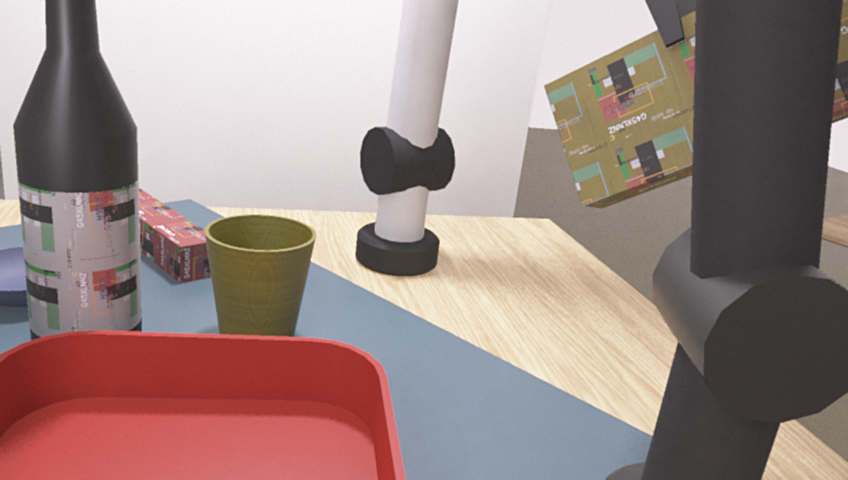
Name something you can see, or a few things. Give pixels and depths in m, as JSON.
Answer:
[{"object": "cup", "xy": [259, 276], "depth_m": 0.546}]

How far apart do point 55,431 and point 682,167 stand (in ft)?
1.45

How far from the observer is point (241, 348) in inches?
19.55

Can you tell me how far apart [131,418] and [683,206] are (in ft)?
11.75

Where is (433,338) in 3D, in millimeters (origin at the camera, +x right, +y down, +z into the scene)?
(9, 91, 643)

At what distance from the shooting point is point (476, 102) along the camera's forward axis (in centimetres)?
112.2

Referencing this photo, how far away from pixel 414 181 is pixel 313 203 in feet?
1.34

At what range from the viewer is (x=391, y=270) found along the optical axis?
765 millimetres

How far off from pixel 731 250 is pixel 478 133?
839 mm

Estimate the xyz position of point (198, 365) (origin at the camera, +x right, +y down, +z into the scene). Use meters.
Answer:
(-0.161, 0.090, 0.496)

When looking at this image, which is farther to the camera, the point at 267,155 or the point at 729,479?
the point at 267,155

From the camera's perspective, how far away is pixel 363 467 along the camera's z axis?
1.494ft

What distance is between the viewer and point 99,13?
949 mm

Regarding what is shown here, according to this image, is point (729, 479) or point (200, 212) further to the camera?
point (200, 212)

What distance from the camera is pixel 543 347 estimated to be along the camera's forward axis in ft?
2.14

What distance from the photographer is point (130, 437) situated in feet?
1.50

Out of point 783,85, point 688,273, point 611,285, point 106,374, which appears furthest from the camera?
point 611,285

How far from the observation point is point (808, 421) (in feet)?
5.79
